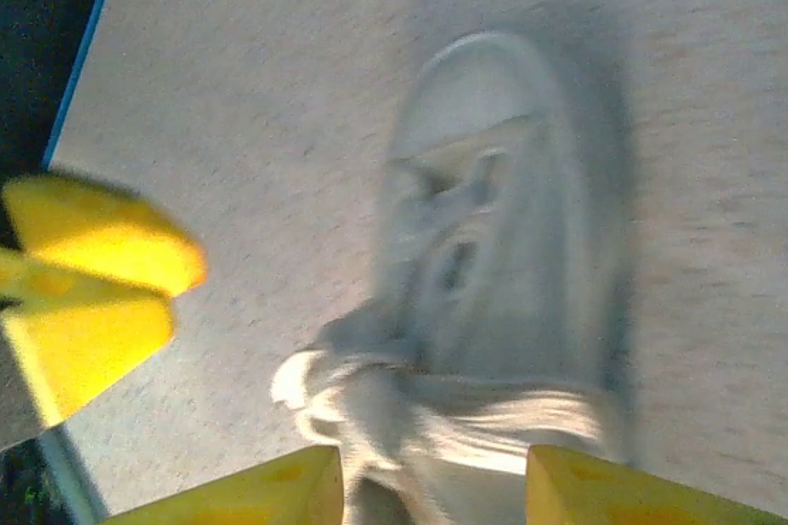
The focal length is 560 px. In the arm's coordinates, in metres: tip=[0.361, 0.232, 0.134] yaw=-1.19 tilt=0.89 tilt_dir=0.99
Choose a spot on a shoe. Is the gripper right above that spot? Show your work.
Shoe: at (477, 353)
Going straight down, the gripper lands at: (639, 432)
Offset right in the image ≈ -0.025 m
Offset up in the image ≈ 0.025 m
Image right, in the arm's axes = (cos(yaw), sin(yaw)) = (cos(-1.19), sin(-1.19)) = (0.372, -0.928)
Image up, in the arm's axes = (-sin(yaw), cos(yaw)) = (0.928, 0.372)
Move = offset right × image right + offset up × image up = -0.025 × (0.372, -0.928) + 0.025 × (0.928, 0.372) = (0.014, 0.033) m
Goal = tip + move = (0.361, 0.232) + (0.014, 0.033) = (0.375, 0.265) m
Distance to move = √(0.014² + 0.033²) = 0.036 m
Lined up (within 0.02 m)? 0.036 ≥ 0.02, so no
